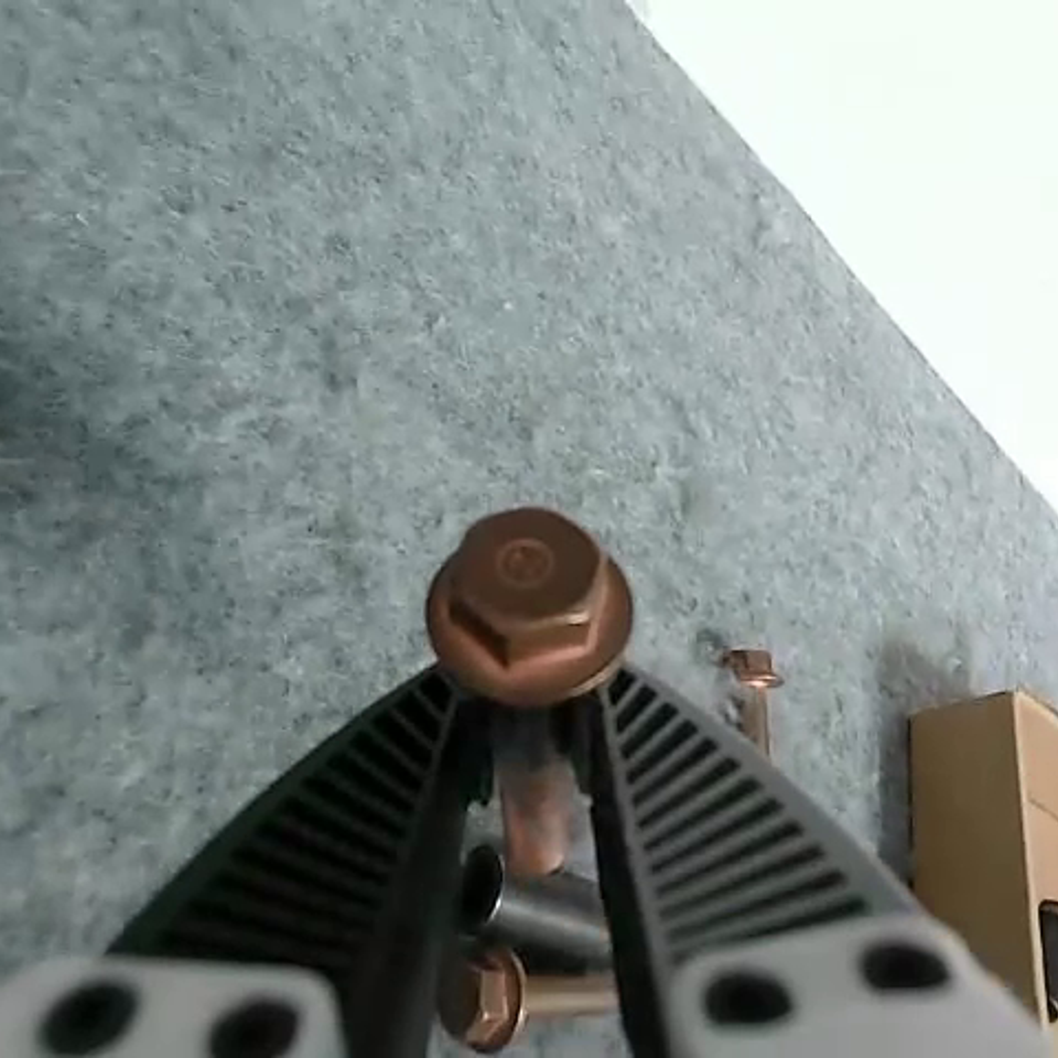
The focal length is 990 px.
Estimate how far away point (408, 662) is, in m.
0.212
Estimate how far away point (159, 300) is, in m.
0.199
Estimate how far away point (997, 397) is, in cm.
47.5
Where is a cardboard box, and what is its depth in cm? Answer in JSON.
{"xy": [1028, 816], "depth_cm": 30.1}
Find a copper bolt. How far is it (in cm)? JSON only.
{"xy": [527, 605], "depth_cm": 10.3}
